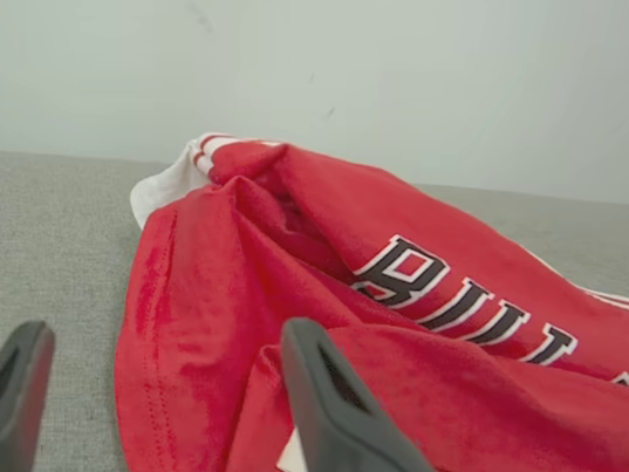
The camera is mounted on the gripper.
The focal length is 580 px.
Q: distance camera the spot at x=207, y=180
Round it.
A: It's 0.25 m away.
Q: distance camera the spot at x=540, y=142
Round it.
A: It's 0.83 m away.
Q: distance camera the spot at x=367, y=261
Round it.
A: It's 0.23 m away.
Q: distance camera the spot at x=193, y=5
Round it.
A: It's 0.57 m away.
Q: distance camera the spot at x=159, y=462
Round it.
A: It's 0.18 m away.
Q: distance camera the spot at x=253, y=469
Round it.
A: It's 0.19 m away.
